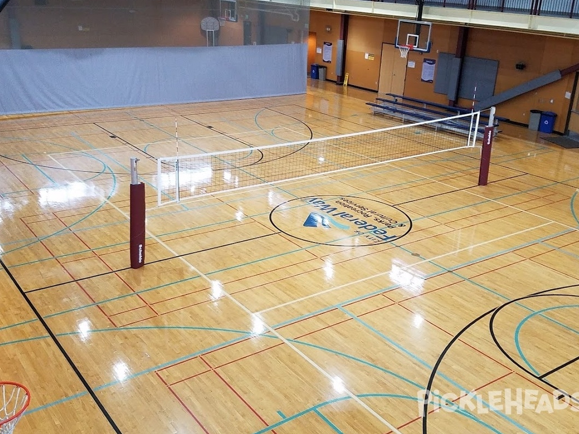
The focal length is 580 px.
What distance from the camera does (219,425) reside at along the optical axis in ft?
22.0

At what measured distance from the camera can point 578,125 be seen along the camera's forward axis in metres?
21.2

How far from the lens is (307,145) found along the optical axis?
757 inches

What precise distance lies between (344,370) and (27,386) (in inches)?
159

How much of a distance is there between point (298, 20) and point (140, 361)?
23.0 m

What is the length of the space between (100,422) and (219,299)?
3110 mm

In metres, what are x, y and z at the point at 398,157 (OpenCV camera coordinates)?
(3.42, -1.87, 18.15)

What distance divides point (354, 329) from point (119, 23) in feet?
62.9

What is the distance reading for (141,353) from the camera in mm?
7953

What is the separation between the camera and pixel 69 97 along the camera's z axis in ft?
74.2

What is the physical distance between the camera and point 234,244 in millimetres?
11398

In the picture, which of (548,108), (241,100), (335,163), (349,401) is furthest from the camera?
(241,100)

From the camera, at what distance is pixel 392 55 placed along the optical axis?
28.6m

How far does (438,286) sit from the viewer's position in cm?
1014

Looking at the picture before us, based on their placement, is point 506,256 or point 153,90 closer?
point 506,256

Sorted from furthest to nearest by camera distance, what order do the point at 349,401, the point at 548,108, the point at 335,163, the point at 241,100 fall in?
the point at 241,100
the point at 548,108
the point at 335,163
the point at 349,401

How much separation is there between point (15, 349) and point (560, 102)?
20.6 m

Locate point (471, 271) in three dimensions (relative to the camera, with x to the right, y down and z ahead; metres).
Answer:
(3.37, 1.01, 10.76)

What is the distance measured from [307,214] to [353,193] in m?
1.96

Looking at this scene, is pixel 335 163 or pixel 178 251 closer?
pixel 178 251

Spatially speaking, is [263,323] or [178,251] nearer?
[263,323]

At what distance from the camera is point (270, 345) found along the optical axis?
8.26 metres

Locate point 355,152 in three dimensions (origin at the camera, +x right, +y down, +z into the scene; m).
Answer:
(2.14, -2.09, 18.66)
